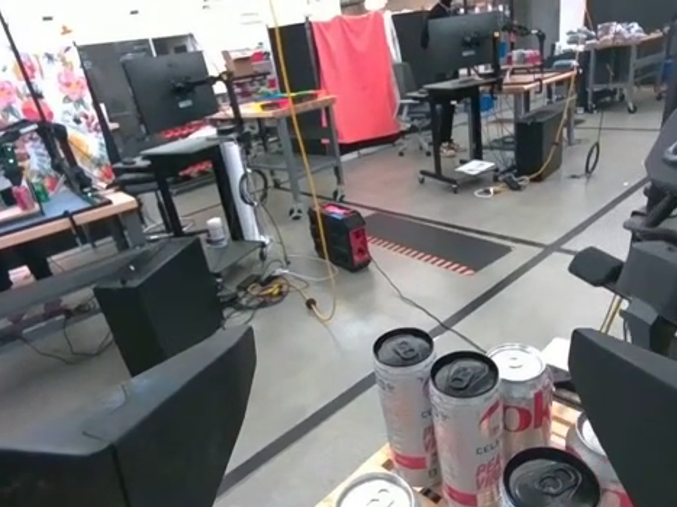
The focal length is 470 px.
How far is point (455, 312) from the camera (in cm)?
260.4
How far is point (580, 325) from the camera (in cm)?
232.4
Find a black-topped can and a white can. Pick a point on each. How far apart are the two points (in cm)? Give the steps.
Black-topped can: pixel (548, 485), depth ≈ 26.9 cm
White can: pixel (464, 371), depth ≈ 37.2 cm
Difference across the image ≈ 5.2 cm
Depth difference = 37.2 − 26.9 = 10.3 cm
Distance = √(difference across the image² + depth difference²) = √(5.2² + 10.3²) = 11.5 cm
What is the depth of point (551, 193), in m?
4.005
